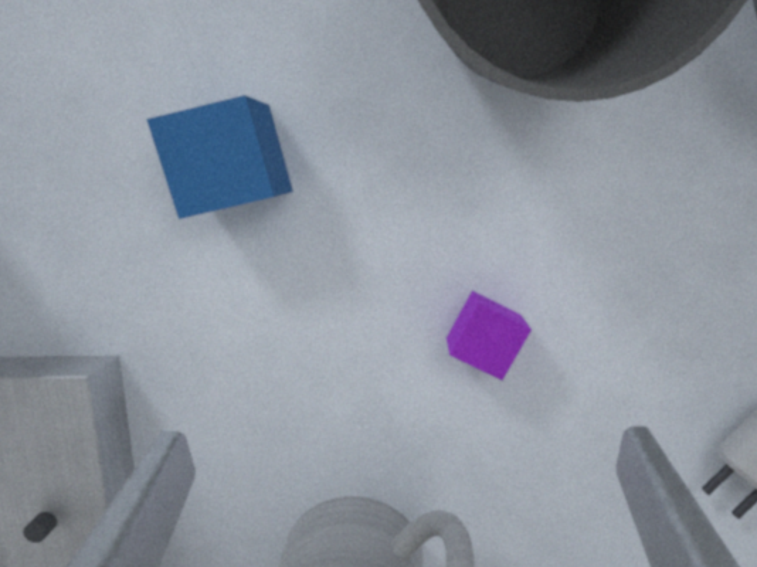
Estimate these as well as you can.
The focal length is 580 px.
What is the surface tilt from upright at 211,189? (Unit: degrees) 90 degrees
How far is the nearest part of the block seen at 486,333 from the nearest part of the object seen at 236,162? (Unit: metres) 0.084 m
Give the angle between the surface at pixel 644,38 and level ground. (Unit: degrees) 80 degrees
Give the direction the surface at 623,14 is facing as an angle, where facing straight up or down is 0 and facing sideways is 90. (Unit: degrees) 80 degrees
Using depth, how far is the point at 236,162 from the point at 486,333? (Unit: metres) 0.110 m
